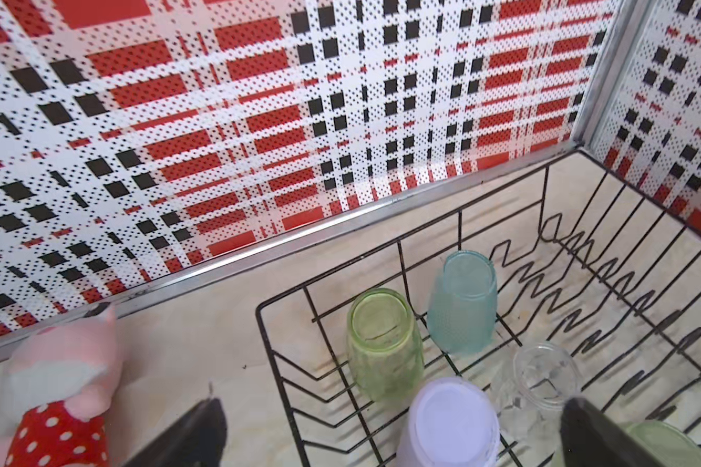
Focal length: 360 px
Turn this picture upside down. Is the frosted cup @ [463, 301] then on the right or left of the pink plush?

left

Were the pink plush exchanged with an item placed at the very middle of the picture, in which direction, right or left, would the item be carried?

left

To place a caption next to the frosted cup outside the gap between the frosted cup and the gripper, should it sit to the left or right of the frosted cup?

right

